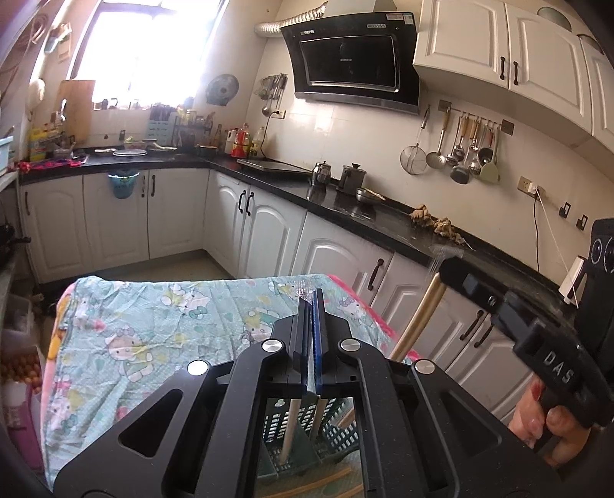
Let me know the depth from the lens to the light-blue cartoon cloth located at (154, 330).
37.8 cm

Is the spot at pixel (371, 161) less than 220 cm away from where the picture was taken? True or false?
true

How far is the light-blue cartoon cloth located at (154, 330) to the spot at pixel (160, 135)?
165.0 cm

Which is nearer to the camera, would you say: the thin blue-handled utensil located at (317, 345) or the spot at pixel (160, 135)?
the thin blue-handled utensil located at (317, 345)

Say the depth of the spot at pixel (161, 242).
133.4 cm

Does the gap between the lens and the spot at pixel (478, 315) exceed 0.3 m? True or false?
true

